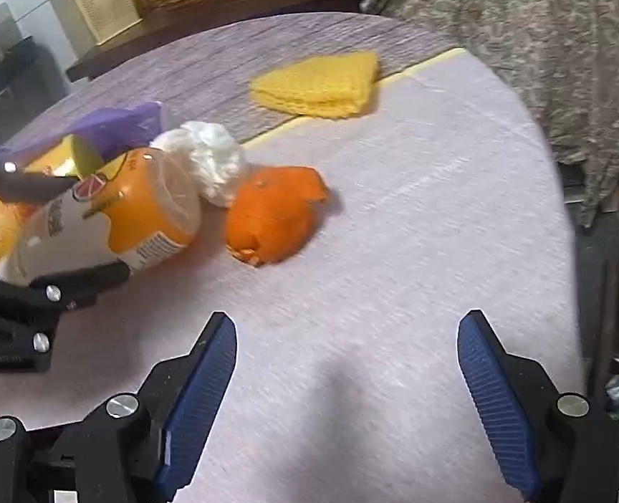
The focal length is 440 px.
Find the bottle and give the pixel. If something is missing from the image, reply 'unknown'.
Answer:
110,216
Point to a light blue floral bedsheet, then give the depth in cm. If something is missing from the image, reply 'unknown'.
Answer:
unknown
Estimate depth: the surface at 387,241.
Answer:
21.0 centimetres.
